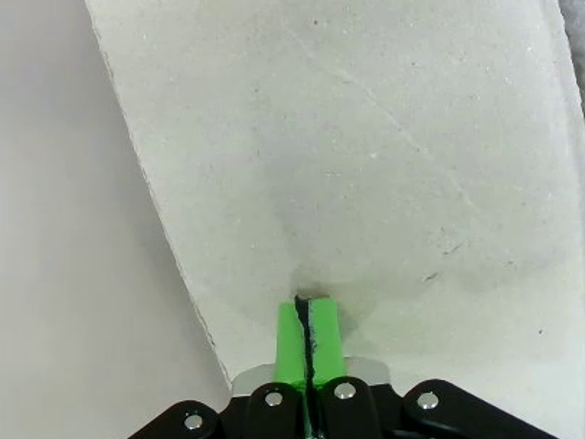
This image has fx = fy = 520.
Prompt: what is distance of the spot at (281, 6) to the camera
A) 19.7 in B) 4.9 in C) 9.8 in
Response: B

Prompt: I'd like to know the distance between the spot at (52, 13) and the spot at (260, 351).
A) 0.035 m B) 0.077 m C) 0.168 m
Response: C

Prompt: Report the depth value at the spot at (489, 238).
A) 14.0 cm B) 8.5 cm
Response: A

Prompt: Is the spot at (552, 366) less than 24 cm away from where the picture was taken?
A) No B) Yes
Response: B

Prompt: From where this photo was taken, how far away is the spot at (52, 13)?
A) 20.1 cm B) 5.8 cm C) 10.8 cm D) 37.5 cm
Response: A

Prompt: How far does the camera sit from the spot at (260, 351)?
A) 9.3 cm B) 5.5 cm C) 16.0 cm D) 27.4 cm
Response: C

